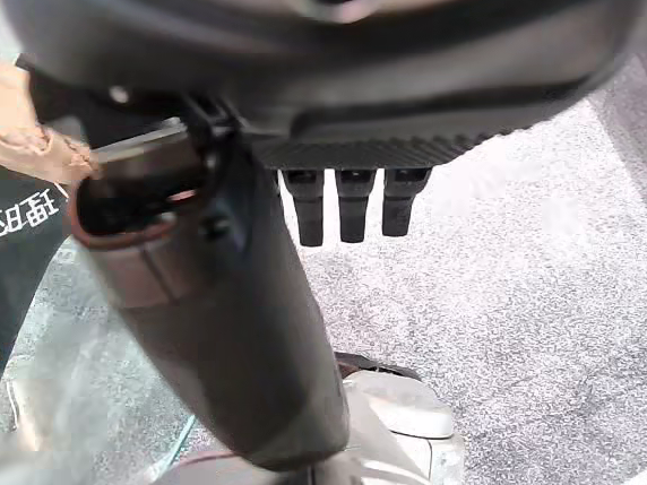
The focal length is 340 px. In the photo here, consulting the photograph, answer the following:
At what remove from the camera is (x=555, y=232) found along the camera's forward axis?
554 millimetres

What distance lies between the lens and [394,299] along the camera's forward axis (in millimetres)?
580

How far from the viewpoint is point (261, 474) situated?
9.6cm

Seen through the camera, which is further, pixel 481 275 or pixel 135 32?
pixel 481 275

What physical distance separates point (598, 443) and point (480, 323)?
236 mm

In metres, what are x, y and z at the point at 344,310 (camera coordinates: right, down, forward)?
(0.036, 0.119, 0.589)

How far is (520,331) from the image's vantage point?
0.534 meters

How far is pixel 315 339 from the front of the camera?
0.082 meters

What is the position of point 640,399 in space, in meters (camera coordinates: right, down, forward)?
(0.471, 0.233, 0.490)

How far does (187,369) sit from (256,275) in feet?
0.078

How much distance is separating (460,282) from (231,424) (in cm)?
55.3

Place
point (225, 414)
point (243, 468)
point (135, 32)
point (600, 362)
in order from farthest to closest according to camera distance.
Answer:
1. point (600, 362)
2. point (243, 468)
3. point (225, 414)
4. point (135, 32)

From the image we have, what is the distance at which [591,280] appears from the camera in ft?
1.741

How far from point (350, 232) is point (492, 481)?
557mm

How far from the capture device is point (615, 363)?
0.504 m

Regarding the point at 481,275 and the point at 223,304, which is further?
the point at 481,275

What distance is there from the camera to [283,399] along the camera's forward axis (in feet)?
0.252
